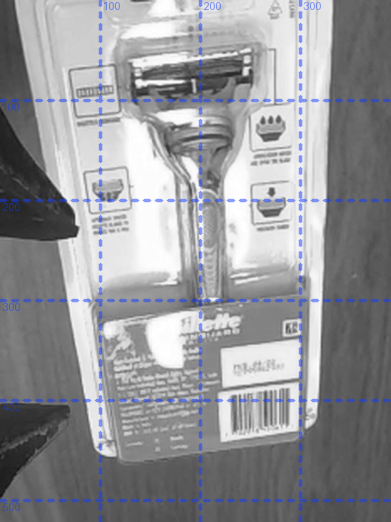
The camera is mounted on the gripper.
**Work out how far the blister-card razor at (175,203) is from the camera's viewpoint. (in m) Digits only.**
0.251

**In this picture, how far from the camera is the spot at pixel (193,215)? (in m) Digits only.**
0.238

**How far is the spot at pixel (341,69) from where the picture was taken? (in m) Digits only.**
0.245

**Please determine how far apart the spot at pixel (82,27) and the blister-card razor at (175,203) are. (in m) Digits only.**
0.068

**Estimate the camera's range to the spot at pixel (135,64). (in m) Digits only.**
0.224

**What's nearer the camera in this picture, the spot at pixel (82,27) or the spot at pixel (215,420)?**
spot at pixel (82,27)

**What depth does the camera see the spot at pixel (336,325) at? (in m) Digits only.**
0.285

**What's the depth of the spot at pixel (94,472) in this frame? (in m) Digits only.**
0.297

